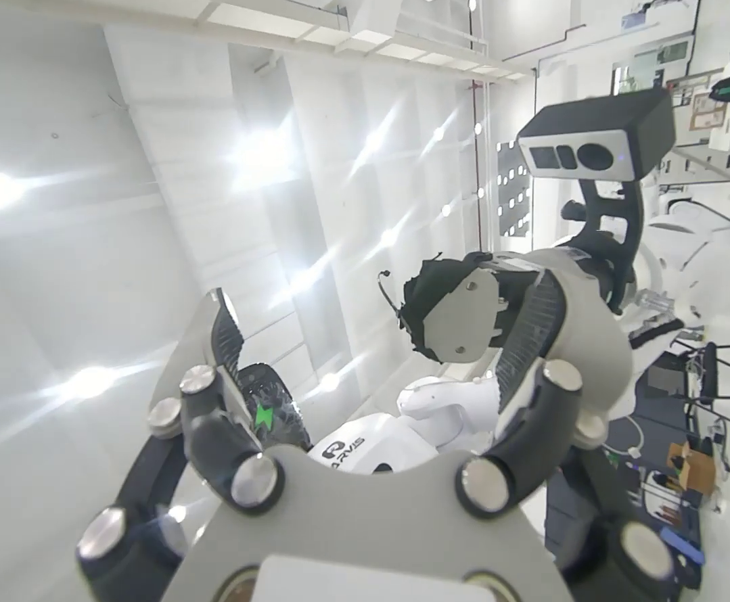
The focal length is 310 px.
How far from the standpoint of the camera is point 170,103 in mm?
3659

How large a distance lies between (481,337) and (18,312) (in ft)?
15.042

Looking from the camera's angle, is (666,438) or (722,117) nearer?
(722,117)

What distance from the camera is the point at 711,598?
293.3cm

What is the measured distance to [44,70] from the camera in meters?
2.857

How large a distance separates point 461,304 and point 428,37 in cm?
731.9

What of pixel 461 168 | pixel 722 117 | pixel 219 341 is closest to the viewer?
pixel 219 341

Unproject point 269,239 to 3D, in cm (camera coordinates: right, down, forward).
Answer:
(-149.6, -100.6, 471.1)

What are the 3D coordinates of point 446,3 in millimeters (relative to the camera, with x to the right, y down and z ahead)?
(1614, -5867, 5255)

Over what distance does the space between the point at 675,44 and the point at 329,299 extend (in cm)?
698.4

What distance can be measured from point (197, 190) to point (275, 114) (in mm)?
1823

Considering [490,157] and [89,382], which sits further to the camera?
[490,157]

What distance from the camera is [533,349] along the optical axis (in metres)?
0.082

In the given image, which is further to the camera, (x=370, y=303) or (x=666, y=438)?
(x=370, y=303)

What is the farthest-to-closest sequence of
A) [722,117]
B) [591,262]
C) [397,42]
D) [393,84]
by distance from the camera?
[393,84] → [397,42] → [722,117] → [591,262]

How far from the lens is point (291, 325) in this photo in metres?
5.161

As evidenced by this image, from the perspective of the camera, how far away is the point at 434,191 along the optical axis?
259.83 inches

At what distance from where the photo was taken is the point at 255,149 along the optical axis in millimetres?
4416

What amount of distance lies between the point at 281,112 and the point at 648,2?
19.729ft

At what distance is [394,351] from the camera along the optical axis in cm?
647.1

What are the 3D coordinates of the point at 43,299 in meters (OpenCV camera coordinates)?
(-3.308, -0.045, 3.219)

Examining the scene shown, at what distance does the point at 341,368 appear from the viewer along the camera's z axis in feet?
18.889

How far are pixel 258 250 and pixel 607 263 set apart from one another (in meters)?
4.865
